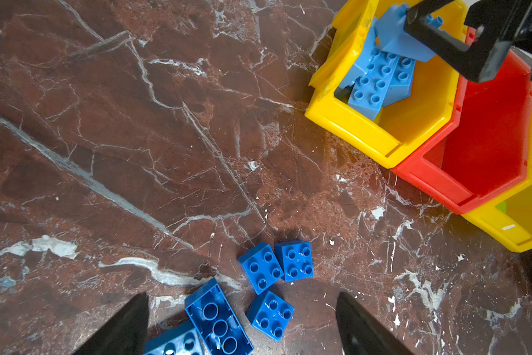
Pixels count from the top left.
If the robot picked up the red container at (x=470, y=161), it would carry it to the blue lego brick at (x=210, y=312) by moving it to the left in the frame.
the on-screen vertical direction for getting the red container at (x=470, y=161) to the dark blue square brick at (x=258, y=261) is down
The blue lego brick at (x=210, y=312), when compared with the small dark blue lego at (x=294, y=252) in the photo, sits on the left.
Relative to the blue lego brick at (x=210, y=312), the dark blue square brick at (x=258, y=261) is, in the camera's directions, 4 cm to the right, 3 cm up and 2 cm forward.
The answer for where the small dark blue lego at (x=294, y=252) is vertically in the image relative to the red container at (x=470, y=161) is down.
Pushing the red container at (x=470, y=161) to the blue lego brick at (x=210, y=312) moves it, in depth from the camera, closer
